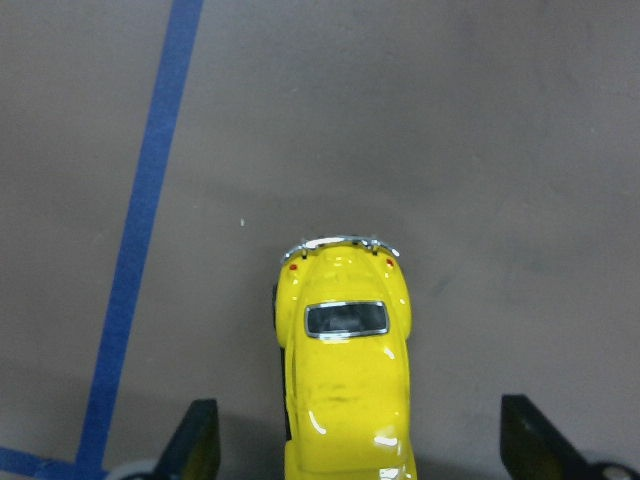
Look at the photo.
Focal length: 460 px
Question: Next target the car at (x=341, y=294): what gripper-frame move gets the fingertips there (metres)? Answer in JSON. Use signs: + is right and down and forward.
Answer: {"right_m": -0.006, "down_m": -0.043, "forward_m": -0.011}

